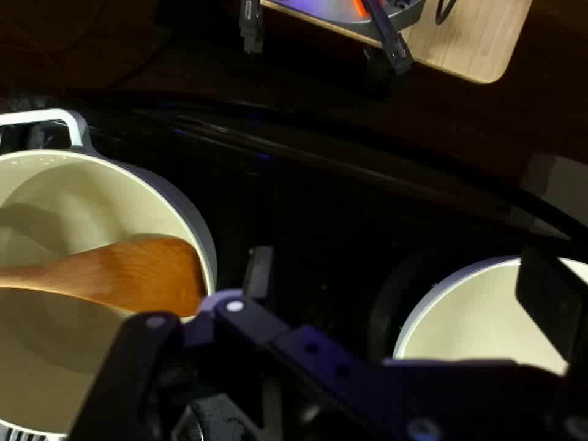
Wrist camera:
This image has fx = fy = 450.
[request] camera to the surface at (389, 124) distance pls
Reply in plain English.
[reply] 1.241 m or so.
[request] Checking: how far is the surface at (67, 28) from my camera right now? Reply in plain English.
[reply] About 1.288 m.
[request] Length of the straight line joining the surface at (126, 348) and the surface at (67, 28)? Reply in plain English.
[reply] About 1.443 m apart.
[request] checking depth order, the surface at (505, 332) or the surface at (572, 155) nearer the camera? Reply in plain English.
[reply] Should be the surface at (505, 332).
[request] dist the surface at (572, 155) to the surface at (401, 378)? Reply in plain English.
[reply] Just about 1.393 m.
